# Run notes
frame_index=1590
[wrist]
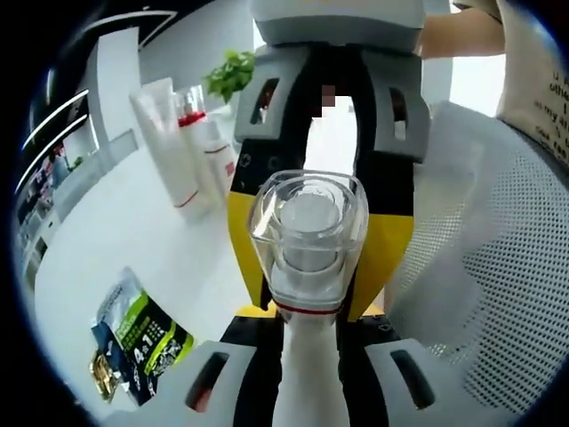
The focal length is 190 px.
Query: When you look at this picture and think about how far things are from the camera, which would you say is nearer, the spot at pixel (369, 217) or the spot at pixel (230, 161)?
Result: The spot at pixel (369, 217)
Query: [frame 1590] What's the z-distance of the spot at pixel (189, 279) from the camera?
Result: 0.158 m
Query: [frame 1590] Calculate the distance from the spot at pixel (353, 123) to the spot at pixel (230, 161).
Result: 0.477 m
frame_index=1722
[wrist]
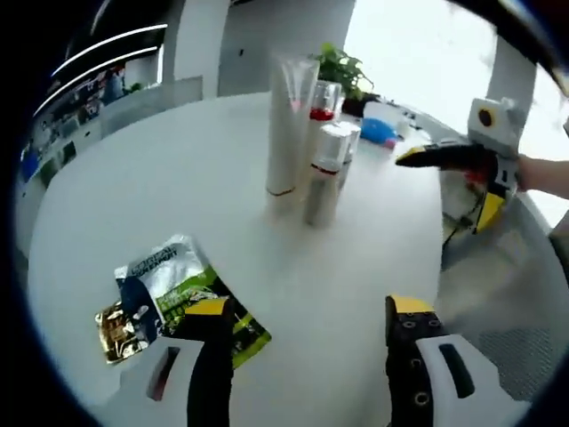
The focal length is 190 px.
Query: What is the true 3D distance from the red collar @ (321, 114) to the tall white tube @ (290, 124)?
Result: 0.052 m
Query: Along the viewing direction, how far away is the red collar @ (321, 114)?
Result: 0.190 m
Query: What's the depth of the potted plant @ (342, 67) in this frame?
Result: 0.660 m
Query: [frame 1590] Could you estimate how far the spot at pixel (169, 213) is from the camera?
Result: 0.238 m
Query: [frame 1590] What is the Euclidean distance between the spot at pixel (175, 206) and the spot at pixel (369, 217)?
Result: 0.229 m
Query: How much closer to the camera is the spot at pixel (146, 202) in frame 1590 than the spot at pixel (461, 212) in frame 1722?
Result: 1.251 m
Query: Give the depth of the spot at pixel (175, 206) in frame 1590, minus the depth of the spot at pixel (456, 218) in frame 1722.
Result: -1.389 m
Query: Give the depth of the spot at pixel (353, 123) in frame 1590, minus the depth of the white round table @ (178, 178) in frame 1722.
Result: 0.270 m
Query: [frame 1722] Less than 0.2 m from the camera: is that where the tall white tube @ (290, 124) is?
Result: Yep
